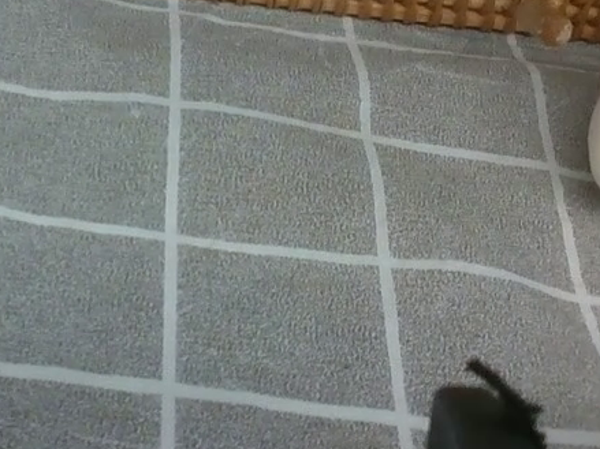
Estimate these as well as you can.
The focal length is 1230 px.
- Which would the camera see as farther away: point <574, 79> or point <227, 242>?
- Point <574, 79>.
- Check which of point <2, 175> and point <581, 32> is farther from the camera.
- Point <581, 32>.
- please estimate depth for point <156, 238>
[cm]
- Approx. 26.8cm.
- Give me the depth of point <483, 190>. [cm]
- Approx. 30.9cm.
